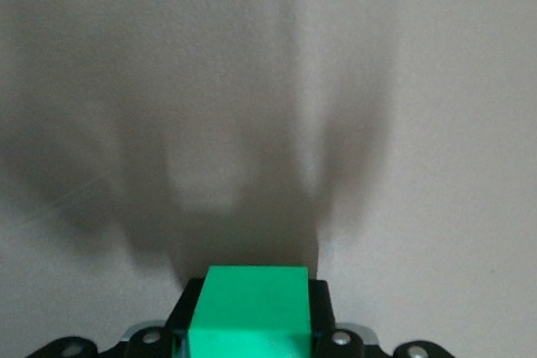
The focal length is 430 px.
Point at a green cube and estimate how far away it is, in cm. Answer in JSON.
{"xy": [250, 330], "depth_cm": 11.5}
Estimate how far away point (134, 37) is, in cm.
13.5
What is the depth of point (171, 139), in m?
0.145
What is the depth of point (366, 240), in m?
0.163
